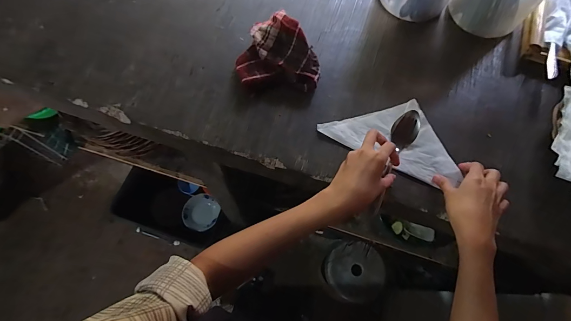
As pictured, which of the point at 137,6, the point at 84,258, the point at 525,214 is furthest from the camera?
the point at 84,258

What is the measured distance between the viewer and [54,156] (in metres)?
1.49

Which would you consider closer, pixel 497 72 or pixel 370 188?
pixel 370 188

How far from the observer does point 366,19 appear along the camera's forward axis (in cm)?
58.4

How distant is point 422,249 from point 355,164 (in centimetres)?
57.5

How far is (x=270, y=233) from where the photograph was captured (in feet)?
1.24

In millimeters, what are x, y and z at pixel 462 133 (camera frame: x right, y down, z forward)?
(292, -44, 498)

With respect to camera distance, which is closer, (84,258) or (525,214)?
(525,214)

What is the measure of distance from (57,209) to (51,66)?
1.26 m

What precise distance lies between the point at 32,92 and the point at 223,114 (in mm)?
330

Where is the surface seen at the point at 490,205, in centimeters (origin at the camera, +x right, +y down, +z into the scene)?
(25.7, 5.6, 37.6)

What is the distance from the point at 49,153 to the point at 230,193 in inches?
45.81

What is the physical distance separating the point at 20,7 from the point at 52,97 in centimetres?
21.0

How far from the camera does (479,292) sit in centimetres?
33.3

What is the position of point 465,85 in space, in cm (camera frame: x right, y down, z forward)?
(32.1, -13.3, 53.6)

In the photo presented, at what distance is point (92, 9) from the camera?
56.7 centimetres

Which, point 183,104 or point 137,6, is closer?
point 183,104

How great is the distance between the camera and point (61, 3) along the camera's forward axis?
0.57 m

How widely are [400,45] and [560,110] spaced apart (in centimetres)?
27.6

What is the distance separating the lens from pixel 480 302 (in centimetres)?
33.0

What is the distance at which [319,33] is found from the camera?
1.850ft

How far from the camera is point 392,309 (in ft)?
4.00

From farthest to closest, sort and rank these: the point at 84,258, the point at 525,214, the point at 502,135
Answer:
the point at 84,258 > the point at 502,135 > the point at 525,214
